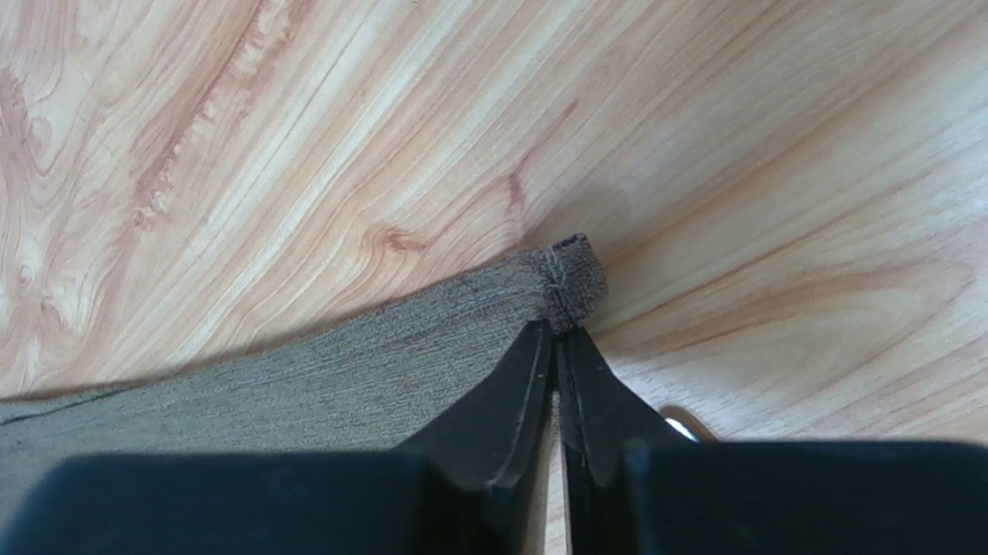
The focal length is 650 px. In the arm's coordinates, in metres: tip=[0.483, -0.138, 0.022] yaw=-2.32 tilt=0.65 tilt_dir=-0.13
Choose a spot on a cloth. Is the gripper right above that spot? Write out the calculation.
Cloth: pixel (343, 389)
Where the gripper would land: (562, 331)
Error right in the image ≈ -0.072 m
Error up in the image ≈ -0.034 m
Image right, in the arm's axes = (cos(yaw), sin(yaw)) = (cos(-2.32), sin(-2.32)) = (-0.681, -0.732)
Image up, in the arm's axes = (-sin(yaw), cos(yaw)) = (0.732, -0.681)
Move = error right × image right + error up × image up = -0.072 × (-0.681, -0.732) + (-0.034) × (0.732, -0.681) = (0.024, 0.076) m
Goal = tip + move = (0.483, -0.138) + (0.024, 0.076) = (0.507, -0.062) m
Length of the move = √(0.024² + 0.076²) = 0.080 m
Lined up (within 0.02 m)? 0.080 ≥ 0.02, so no
